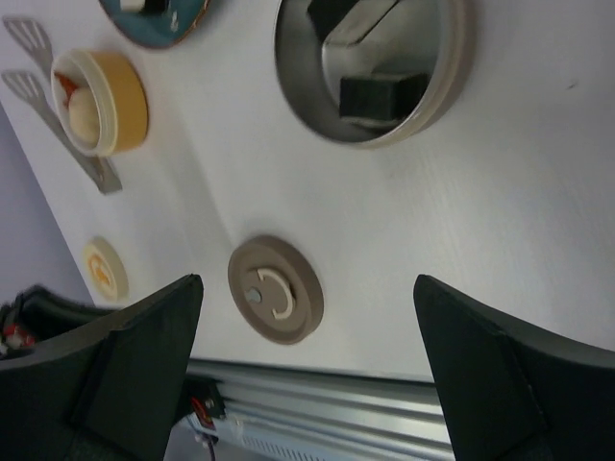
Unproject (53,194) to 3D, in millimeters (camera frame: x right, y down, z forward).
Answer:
(-502, -78, 724)

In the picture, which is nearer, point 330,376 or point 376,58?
point 376,58

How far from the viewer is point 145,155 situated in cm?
47.1

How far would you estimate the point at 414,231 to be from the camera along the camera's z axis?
28.0cm

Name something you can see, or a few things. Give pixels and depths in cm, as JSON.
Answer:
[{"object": "small yellow tub", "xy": [130, 106], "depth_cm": 41.4}, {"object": "round steel lunch box", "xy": [384, 60], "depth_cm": 25.0}]

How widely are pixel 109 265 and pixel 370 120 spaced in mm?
562

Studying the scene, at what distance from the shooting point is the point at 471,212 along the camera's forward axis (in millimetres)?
250

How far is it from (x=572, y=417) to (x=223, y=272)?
0.418 metres

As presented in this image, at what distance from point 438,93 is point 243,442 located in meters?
0.563

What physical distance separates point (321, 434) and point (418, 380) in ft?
0.574

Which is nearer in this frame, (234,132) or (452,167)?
(452,167)

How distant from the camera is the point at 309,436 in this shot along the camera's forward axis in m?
0.453

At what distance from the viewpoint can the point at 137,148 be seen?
477 mm

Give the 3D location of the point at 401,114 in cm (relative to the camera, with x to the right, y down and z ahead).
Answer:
(5.2, -6.9, 21.6)

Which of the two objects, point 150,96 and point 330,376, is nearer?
point 330,376

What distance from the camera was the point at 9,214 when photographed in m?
0.733

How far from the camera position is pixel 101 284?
0.674 m

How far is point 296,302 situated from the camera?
0.367 metres
